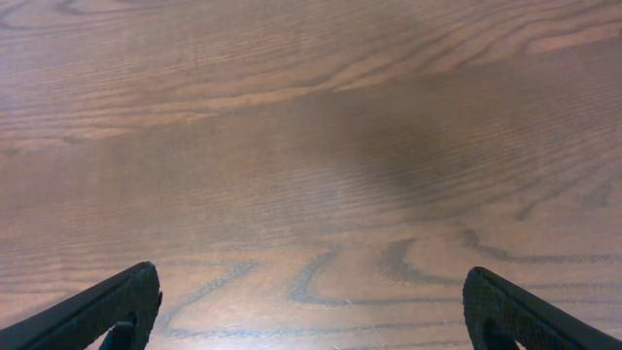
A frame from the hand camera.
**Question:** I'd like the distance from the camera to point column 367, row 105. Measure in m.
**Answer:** Around 0.355m.

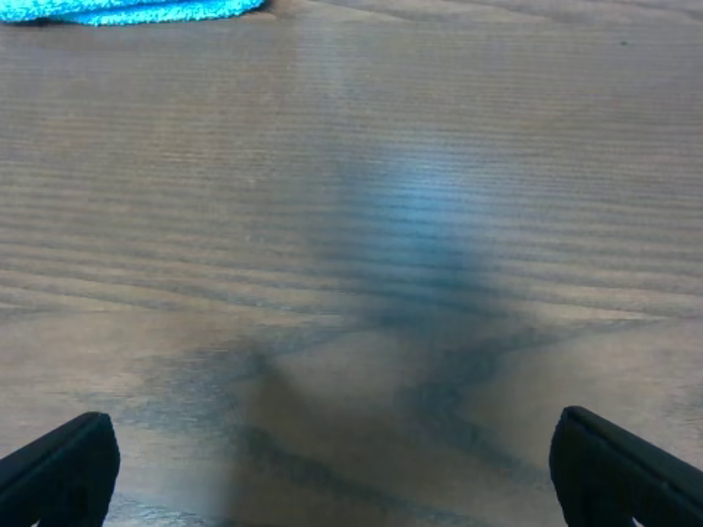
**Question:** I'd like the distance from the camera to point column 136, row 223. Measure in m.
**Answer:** Around 0.210m.

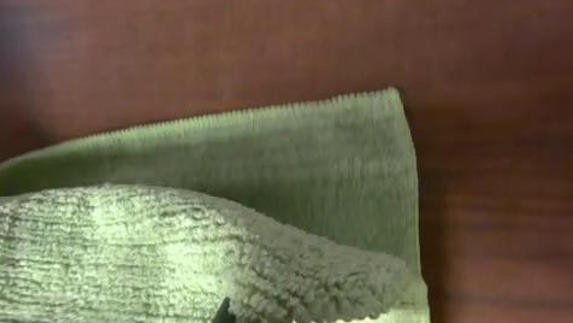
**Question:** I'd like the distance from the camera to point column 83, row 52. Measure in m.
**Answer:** Around 0.223m.

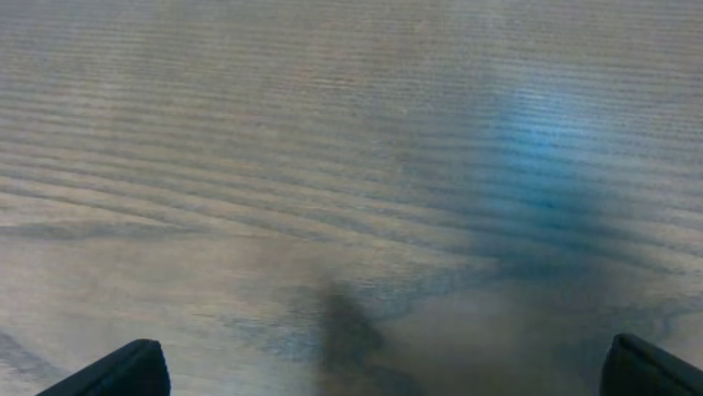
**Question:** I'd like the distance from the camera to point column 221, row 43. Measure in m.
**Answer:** Around 0.250m.

